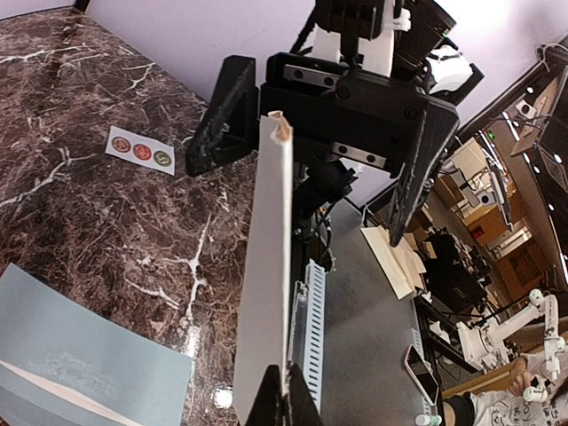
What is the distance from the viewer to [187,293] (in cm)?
35.1

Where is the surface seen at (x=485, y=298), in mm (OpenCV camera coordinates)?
(2735, 1102, 3231)

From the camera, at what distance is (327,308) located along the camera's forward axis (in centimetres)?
51.1

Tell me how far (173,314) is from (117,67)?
49.7 cm

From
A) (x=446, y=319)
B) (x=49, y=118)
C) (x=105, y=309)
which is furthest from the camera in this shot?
(x=446, y=319)

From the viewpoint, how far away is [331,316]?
1.658ft

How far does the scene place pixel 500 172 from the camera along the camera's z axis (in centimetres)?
59.3

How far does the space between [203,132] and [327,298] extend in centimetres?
44.9

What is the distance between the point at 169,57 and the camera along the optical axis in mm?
665

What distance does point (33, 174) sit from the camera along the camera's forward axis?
0.28 metres

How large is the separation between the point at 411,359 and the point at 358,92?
0.63 m

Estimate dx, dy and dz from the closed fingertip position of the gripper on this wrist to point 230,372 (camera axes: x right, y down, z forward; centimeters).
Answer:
(-5.7, 13.1, 23.0)

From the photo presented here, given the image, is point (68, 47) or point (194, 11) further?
point (194, 11)

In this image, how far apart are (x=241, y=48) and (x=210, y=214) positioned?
428mm

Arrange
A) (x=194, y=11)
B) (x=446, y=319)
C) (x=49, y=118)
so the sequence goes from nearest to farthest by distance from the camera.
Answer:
(x=49, y=118)
(x=194, y=11)
(x=446, y=319)

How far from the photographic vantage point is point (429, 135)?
13.2 cm

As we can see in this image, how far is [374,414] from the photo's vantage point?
1.380 feet

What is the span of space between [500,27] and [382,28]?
702 mm

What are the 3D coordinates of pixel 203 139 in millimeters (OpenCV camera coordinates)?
(-35, -36, 142)

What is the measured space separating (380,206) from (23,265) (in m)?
0.85

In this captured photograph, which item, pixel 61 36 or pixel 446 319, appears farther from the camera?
pixel 446 319

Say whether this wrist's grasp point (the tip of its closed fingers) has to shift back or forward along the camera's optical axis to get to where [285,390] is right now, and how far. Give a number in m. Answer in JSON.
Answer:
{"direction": "back", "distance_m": 0.018}

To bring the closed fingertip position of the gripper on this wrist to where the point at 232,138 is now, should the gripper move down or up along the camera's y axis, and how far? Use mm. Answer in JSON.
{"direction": "up", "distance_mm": 102}

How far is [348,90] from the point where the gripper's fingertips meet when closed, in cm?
14.6

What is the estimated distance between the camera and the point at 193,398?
272 mm

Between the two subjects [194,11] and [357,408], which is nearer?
[357,408]

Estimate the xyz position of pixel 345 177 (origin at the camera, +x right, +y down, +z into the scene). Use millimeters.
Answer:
(125, -65, 539)
